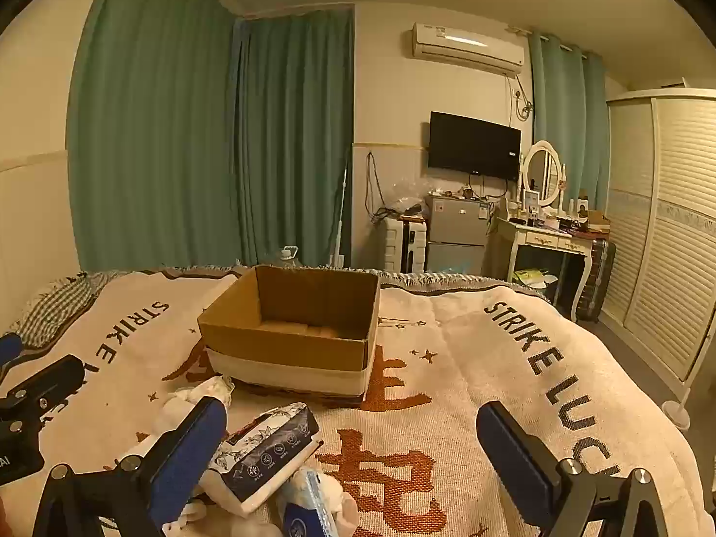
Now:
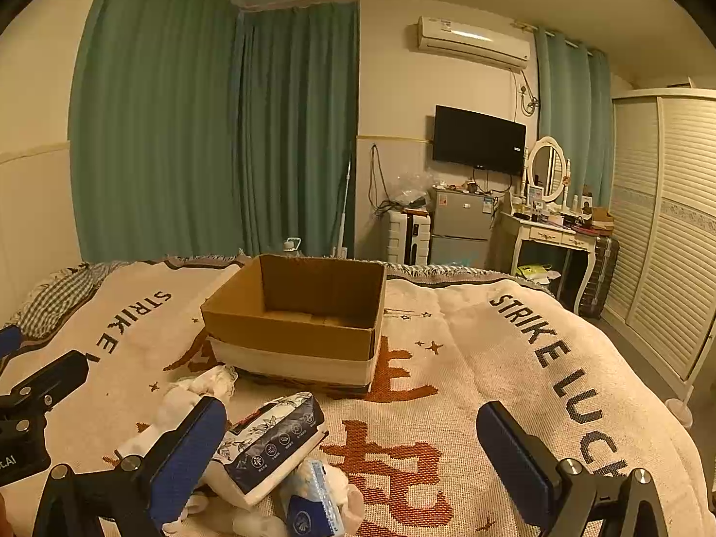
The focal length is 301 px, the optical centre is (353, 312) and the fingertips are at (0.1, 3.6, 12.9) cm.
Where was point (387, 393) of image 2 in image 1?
[381, 402]
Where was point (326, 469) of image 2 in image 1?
[321, 477]
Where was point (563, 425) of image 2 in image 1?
[555, 432]
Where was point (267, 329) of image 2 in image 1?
[263, 340]
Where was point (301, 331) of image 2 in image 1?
[296, 343]
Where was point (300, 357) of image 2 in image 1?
[296, 368]
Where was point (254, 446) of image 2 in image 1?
[250, 455]
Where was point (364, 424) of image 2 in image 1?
[359, 433]
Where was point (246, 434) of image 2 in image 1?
[242, 444]
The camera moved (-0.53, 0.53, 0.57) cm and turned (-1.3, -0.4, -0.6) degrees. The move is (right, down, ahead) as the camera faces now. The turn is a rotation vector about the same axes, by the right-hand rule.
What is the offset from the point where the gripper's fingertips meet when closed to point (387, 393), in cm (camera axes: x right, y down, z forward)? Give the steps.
Same point in image 1: (381, 402)
Lens distortion: small
Without the rotation = (381, 402) rotated by (1.3, 0.4, 0.6) degrees = (382, 395)
Parallax in x = 382 - 387 = -5 px, too small to triangulate
Depth by eye ≈ 37.6 cm
Right of the camera ≈ 4.5 cm
Down from the camera ≈ 10.4 cm
From the fingertips = (right, down, depth) - fingertips = (4.5, 10.4, 37.6) - (0.1, 3.6, 12.9) = (4.4, 6.8, 24.7) cm
Between the fingers? no
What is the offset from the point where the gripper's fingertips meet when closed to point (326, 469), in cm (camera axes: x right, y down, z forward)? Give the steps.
Same point in image 1: (321, 477)
Lens distortion: too large to triangulate
Depth by eye ≈ 22.8 cm
Right of the camera ≈ -2.2 cm
Down from the camera ≈ 13.2 cm
From the fingertips = (right, down, depth) - fingertips = (-2.2, 13.2, 22.8) - (0.1, 3.6, 12.9) = (-2.3, 9.6, 9.9) cm
Between the fingers? no
